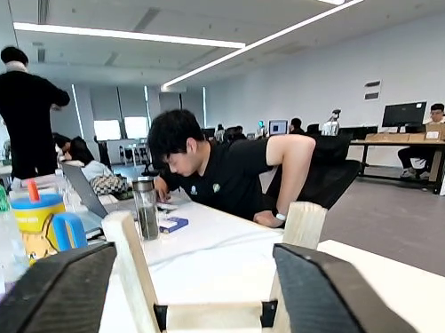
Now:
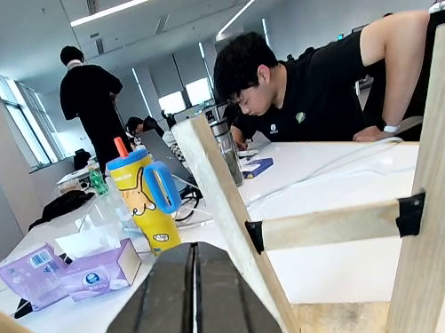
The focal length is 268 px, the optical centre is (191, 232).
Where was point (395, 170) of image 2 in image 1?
hidden
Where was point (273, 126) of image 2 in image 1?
[193, 188]
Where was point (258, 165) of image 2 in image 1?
[175, 223]
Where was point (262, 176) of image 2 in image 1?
[176, 233]
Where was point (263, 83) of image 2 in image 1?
[190, 152]
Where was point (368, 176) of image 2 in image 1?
[257, 258]
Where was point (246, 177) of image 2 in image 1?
[162, 231]
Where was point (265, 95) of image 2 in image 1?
[191, 161]
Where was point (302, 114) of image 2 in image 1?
[218, 185]
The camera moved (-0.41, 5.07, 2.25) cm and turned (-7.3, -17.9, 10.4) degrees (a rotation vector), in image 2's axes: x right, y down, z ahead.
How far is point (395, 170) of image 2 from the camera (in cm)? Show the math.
Match in image 1: hidden, so can't triangulate
Depth by eye ≈ 51.8 cm
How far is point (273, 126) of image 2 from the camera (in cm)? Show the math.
Match in image 1: (193, 188)
Lens distortion: small
With the camera's turn undone = (193, 188) rotated by (7.3, 17.9, -10.4) degrees = (269, 141)
Disparity in y = 141 - 126 = 15 px
Pixels from centre = 141 - 232 = -91 px
Depth = (focal length × move down - pixels from centre × move ahead) / disparity = (268 × 5.07 - (-91) × 2.25) / 15 = (1358.76 - (-204.75)) / 15 = 1563.51 / 15 = 104.2 cm
